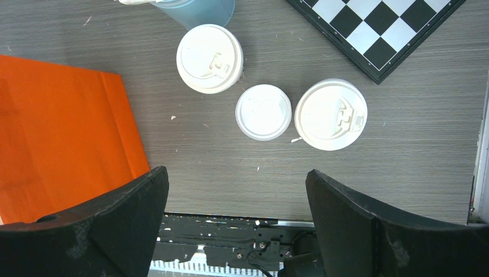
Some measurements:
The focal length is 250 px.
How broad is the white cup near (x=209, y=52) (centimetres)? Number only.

8.9

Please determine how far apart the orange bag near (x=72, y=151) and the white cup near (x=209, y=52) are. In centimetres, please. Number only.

22.4

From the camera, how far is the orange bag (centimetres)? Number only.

32.7

